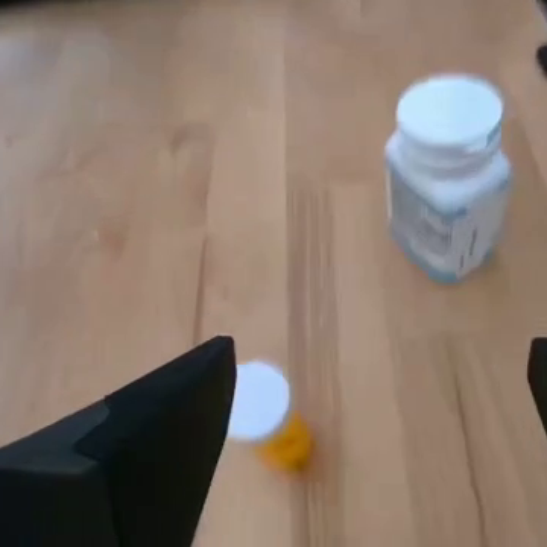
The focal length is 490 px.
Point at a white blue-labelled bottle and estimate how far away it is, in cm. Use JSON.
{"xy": [447, 166], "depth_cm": 18.1}
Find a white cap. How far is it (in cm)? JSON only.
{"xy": [262, 397], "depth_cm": 15.4}
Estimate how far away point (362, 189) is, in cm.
27.6
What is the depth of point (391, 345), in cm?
22.3
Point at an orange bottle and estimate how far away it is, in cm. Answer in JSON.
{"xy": [268, 426], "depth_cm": 14.9}
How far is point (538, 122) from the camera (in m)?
0.286
